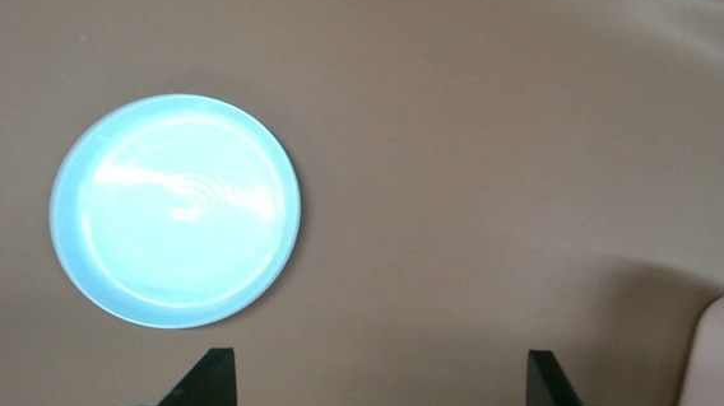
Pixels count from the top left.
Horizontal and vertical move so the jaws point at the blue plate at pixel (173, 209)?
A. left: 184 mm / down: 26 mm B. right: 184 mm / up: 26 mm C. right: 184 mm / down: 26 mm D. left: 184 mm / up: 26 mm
D
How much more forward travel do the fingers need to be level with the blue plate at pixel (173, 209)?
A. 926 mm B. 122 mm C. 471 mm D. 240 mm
D
